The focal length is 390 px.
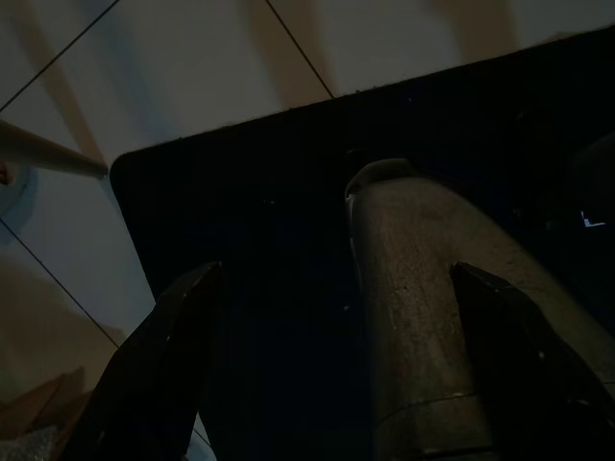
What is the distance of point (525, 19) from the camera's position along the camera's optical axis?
1.669 ft

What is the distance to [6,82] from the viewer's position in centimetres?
55.7

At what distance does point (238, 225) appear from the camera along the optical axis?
57.7 cm

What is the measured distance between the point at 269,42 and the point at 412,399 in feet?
1.745

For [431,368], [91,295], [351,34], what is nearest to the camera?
[431,368]

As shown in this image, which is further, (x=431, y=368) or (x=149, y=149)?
(x=149, y=149)

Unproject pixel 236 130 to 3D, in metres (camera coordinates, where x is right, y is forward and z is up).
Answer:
(-0.105, 0.553, 0.141)

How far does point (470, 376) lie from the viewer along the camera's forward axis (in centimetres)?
9.8

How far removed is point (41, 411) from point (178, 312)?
608mm

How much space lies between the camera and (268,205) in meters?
0.570

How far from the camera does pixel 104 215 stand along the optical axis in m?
0.590

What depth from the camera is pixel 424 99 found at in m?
0.535

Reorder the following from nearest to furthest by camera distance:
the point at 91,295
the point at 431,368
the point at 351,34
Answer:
the point at 431,368, the point at 351,34, the point at 91,295

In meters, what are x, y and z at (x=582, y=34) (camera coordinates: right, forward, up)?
(0.353, 0.508, 0.256)

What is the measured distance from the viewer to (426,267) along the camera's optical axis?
13.2 cm

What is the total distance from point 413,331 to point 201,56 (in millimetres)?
536

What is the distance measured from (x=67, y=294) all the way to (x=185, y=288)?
0.655m

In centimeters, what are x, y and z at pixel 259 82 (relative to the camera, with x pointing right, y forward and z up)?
(-7.1, 54.1, 20.5)

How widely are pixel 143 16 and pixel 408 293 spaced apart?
0.575 m

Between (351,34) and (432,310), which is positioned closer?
(432,310)

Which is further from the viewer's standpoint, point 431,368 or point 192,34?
point 192,34

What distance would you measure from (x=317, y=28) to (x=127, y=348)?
21.25 inches

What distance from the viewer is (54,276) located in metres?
0.619
